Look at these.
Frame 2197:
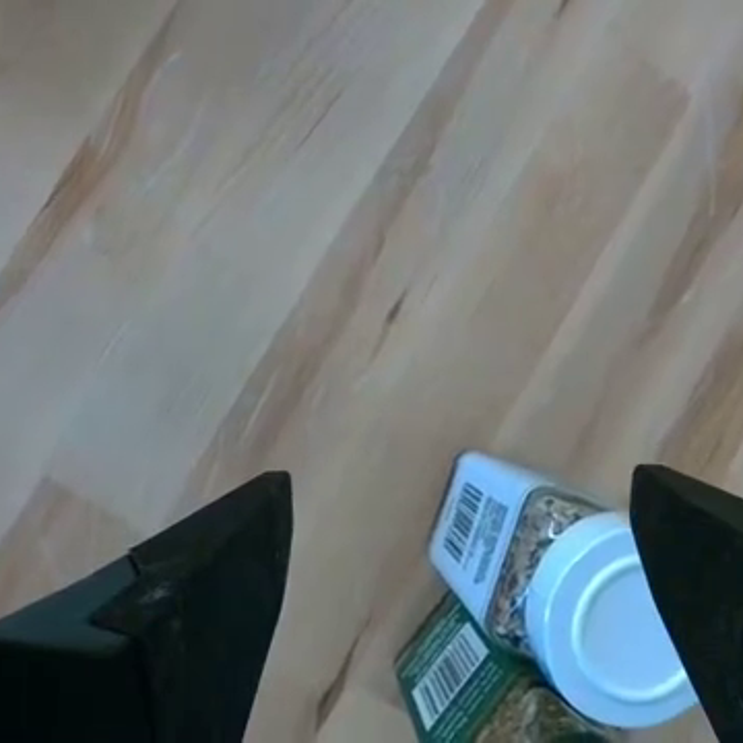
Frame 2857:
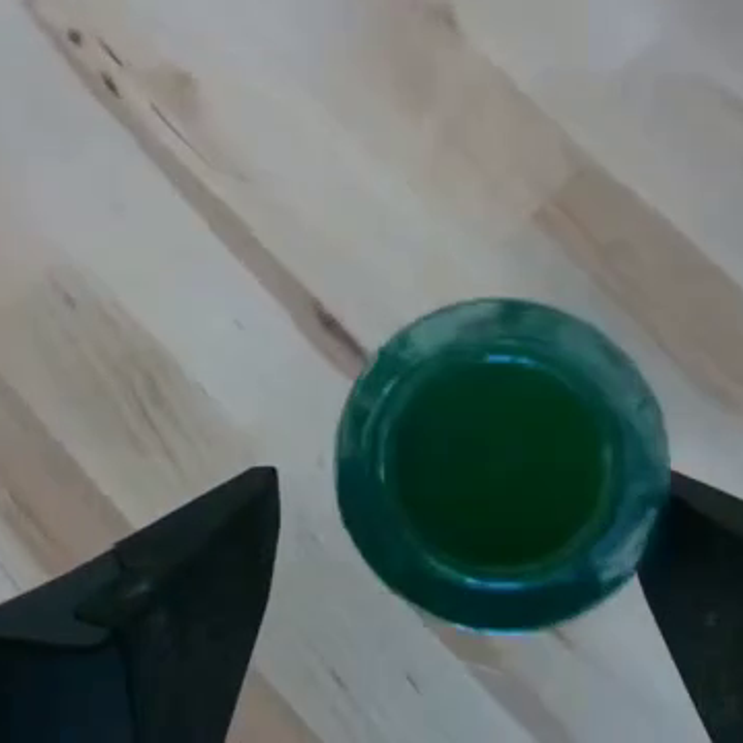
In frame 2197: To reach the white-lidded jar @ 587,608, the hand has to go right.
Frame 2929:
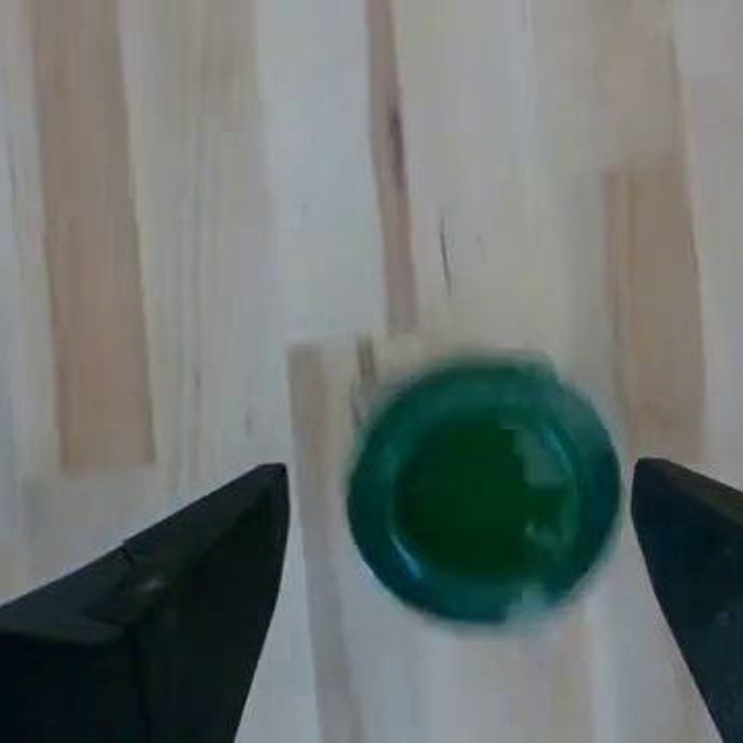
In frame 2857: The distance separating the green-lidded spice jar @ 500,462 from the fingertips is 0.030 meters.
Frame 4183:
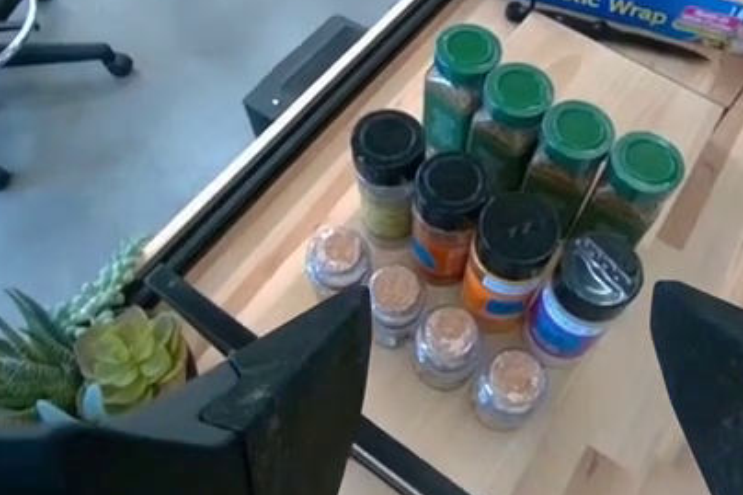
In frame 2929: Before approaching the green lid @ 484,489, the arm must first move 0.004 meters to the right and 0.004 meters up.
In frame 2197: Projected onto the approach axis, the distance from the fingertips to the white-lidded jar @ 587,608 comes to 0.022 meters.
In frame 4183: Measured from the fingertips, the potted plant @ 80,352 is 0.333 meters away.
